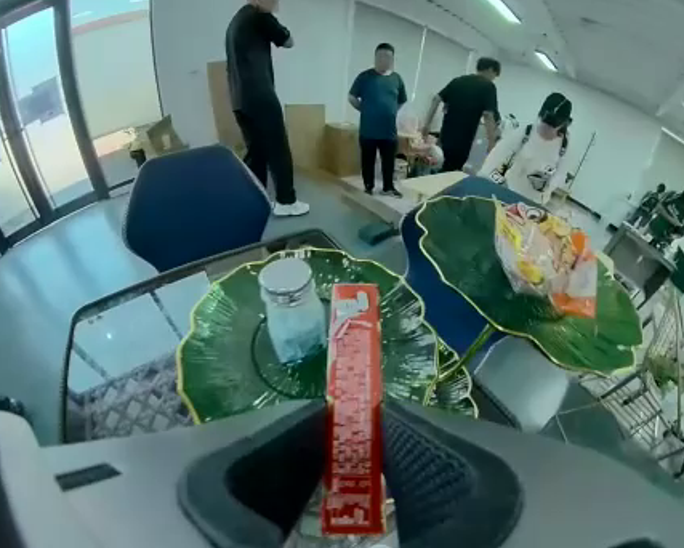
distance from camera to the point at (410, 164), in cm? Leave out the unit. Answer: 350.1
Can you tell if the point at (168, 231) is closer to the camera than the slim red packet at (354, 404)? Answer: nope
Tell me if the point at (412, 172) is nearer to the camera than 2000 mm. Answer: nope
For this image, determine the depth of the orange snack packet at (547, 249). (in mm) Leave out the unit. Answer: 113
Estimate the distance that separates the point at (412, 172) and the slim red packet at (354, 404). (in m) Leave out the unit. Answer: 3.957
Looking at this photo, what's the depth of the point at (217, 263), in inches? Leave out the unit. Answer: 20.2
